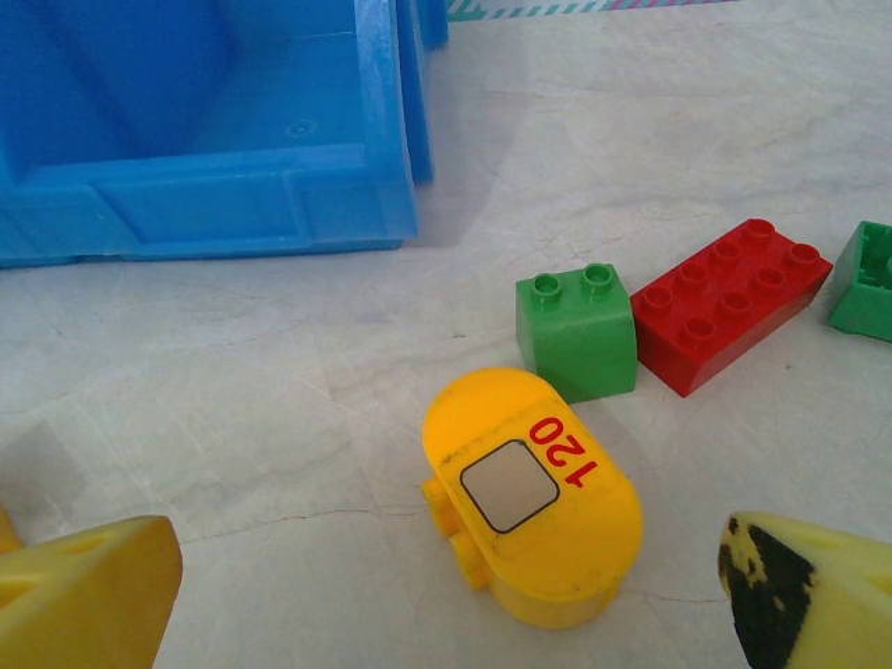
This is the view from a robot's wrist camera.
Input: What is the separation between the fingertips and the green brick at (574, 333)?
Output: Approximately 8.8 centimeters
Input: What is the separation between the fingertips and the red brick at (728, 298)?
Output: Approximately 12.6 centimeters
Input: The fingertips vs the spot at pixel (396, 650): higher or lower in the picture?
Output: Higher
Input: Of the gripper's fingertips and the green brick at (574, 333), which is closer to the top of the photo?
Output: The green brick at (574, 333)
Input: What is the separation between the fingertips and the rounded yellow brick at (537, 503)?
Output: Approximately 4.0 centimeters
